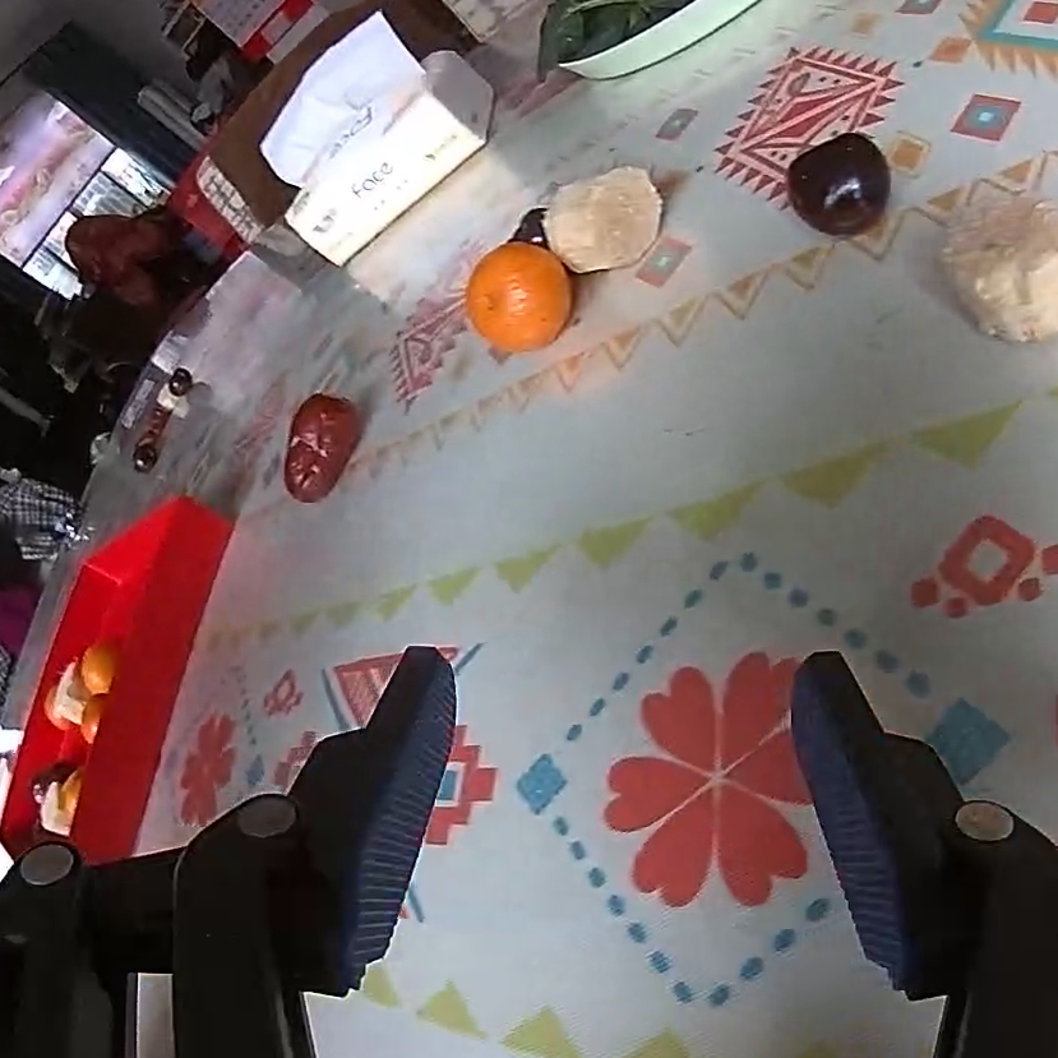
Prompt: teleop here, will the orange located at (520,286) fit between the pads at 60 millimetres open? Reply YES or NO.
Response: YES.

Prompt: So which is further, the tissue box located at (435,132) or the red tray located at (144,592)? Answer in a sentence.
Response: Between the tissue box located at (435,132) and the red tray located at (144,592), the more distant from the lens is the tissue box.

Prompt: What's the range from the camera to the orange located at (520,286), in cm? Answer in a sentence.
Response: Seen from the camera, the orange located at (520,286) lies at a depth of 24.7 centimetres.

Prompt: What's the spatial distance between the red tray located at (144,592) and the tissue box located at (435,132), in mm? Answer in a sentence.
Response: The segment joining the red tray located at (144,592) and the tissue box located at (435,132) has a length of 306 millimetres.

